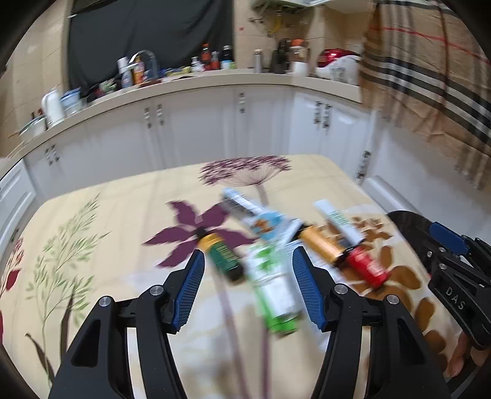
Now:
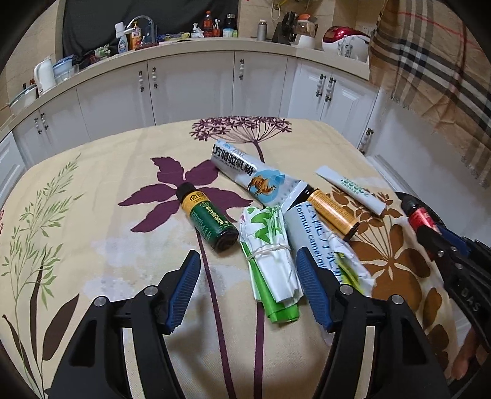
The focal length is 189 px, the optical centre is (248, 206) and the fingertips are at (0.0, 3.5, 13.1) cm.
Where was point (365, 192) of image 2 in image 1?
[354, 222]
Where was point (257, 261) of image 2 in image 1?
[262, 286]
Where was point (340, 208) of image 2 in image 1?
[330, 239]
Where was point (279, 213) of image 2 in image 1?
[279, 247]
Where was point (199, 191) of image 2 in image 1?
[215, 233]
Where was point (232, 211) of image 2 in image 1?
[240, 248]
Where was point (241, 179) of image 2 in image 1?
[246, 221]
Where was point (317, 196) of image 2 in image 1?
[310, 231]
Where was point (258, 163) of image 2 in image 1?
[259, 207]
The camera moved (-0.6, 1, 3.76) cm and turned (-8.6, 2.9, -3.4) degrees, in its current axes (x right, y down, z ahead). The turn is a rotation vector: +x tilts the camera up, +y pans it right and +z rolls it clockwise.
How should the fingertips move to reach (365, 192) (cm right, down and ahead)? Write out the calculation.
In image 1: (354, 222)
Lens distortion: too large to triangulate
Estimated depth ≈ 18.0 cm
Right of the camera ≈ 13.0 cm
Down from the camera ≈ -1.5 cm
Offset = (right, down, depth) - fingertips = (13.0, -1.5, 18.0) - (0.0, 3.5, 13.1) = (13.0, -5.0, 4.9) cm
Would the fingertips close on that exact spot? no
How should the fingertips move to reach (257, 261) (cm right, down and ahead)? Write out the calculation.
In image 1: (262, 286)
Lens distortion: small
Without the rotation = (262, 286) rotated by (8.6, -2.9, 3.4) degrees = (248, 255)
Shift in x = 248 - 257 = -9 px, too small to triangulate
Estimated depth ≈ 11.7 cm
Right of the camera = (x - centre x) * depth / focal length = (257 - 248) * 11.7 / 189 = 0.6 cm
Down from the camera = (y - centre y) * depth / focal length = (261 - 206) * 11.7 / 189 = 3.4 cm
Offset = (right, down, depth) - fingertips = (0.6, 3.4, 11.7) - (0.0, 3.5, 13.1) = (0.6, -0.1, -1.4) cm
Would the fingertips close on that exact spot? yes
